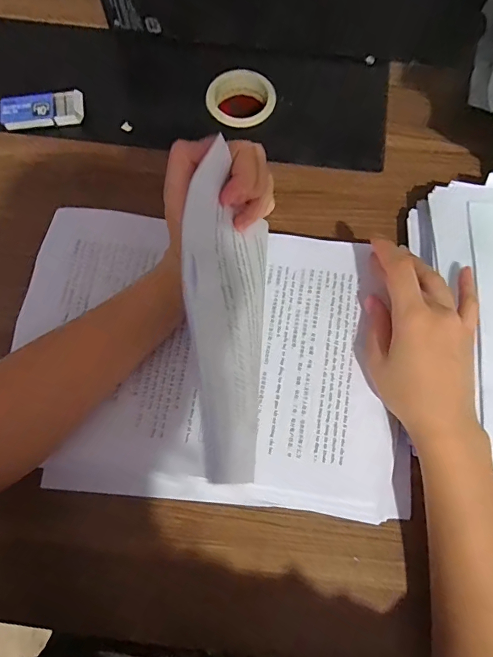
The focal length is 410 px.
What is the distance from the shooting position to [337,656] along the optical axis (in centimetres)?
28.0

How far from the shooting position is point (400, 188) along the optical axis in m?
0.41

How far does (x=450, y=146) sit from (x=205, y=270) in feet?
1.07

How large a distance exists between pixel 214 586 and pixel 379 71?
20.34 inches

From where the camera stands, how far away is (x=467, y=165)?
0.42 metres

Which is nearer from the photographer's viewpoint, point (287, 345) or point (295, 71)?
point (287, 345)

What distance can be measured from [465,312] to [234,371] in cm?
19.1

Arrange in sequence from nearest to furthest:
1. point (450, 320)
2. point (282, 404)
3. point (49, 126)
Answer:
point (450, 320)
point (282, 404)
point (49, 126)

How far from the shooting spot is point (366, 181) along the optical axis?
1.364 feet

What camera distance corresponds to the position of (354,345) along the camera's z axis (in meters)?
0.33

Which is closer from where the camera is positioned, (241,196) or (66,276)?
(241,196)

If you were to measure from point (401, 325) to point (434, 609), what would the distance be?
0.20 meters

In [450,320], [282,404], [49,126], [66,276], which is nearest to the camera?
[450,320]

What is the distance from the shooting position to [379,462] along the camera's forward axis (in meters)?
0.31

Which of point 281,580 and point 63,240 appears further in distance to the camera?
point 63,240

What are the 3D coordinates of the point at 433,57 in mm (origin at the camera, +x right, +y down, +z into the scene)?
(191, -272, 449)

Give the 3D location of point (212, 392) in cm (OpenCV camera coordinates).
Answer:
(-1.7, 3.4, 20.8)

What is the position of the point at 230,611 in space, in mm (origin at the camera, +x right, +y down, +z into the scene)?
(-12, 215, 290)

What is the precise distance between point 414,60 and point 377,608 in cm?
51.7

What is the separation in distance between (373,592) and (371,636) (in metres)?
0.03

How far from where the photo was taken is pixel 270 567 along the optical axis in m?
0.30

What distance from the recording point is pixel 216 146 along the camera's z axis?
26.0 cm

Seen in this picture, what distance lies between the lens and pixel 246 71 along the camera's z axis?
447 millimetres
